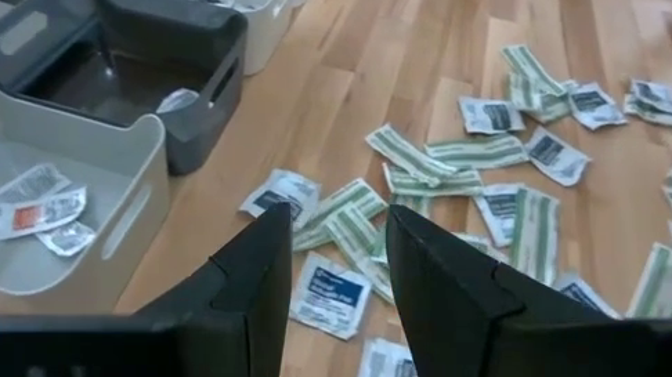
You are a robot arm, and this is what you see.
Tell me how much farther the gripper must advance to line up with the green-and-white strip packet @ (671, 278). 18.5 cm
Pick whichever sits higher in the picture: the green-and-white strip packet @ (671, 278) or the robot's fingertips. The robot's fingertips
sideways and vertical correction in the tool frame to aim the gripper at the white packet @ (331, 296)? 0.8 cm to the right, 14.3 cm down
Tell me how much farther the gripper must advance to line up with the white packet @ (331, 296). 16.0 cm
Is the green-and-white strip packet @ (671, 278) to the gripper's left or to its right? Right
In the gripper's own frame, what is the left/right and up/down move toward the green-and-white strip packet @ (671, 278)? 26.5 cm to the right, 14.7 cm down
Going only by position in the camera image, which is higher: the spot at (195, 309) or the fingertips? The fingertips
